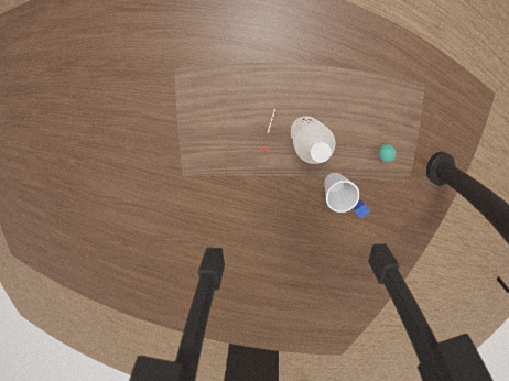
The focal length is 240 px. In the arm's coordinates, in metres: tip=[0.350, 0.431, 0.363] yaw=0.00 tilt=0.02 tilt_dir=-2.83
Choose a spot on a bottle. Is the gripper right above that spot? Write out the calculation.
Bottle: at (310, 138)
Where the gripper would land: (281, 126)
Gap right in the image ≈ 0.040 m
Gap up in the image ≈ 0.005 m, after correcting for the viewing angle (in raw pixels, the point is below the landing spot)
Image right, in the arm's axes = (cos(yaw), sin(yaw)) = (cos(0.00), sin(0.00)) = (1.000, 0.000)
Image up, in the arm's axes = (-sin(yaw), cos(yaw)) = (0.000, 1.000)
Move = gap right × image right + gap up × image up = 0.040 × (1.000, 0.000) + 0.005 × (0.000, 1.000) = (0.040, 0.005) m
Target = tip + move = (0.350, 0.431) + (0.040, 0.005) = (0.390, 0.436) m
Length of the move = √(0.040² + 0.005²) = 0.040 m
Lined up (within 0.02 m)? 0.040 ≥ 0.02, so no
